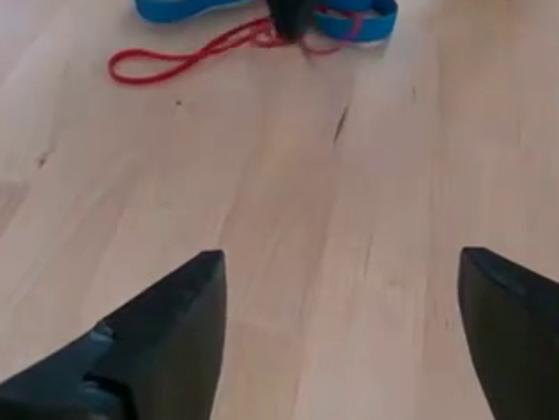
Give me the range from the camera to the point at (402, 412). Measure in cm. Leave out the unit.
22.1
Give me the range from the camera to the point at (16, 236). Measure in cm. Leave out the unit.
25.4
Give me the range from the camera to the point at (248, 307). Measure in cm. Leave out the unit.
24.2
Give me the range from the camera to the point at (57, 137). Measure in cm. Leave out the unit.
29.0
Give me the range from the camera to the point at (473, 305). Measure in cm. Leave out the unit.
9.8
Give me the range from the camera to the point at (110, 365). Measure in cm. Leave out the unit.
6.4
